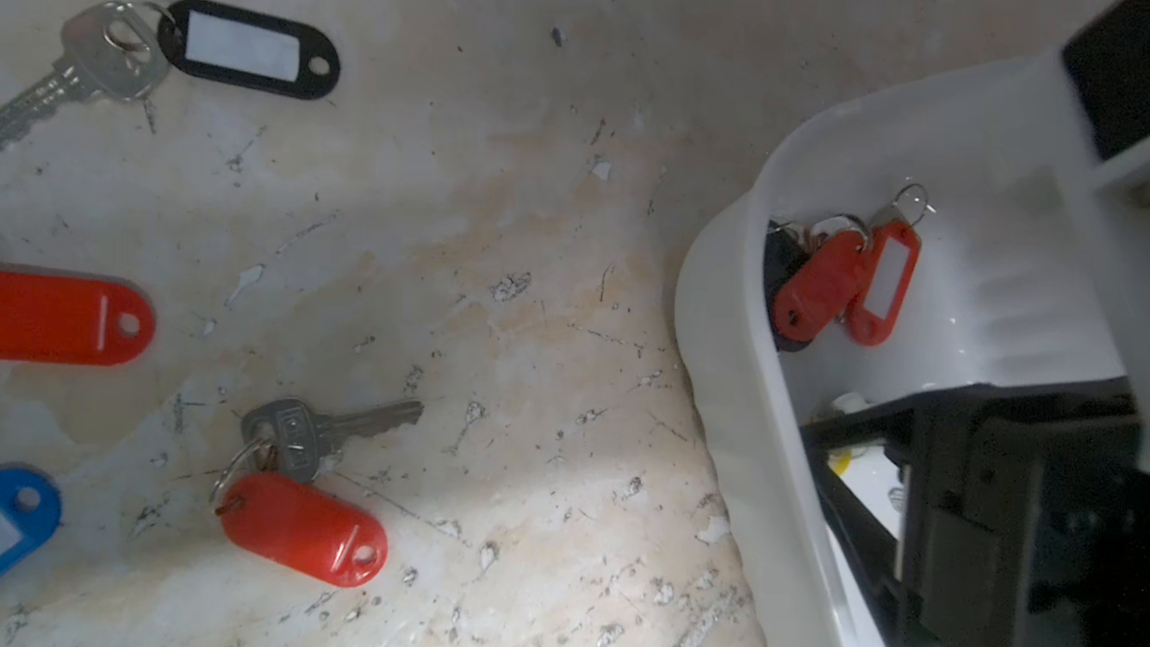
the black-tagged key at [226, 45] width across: 2.2 cm
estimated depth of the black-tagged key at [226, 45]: 17.2 cm
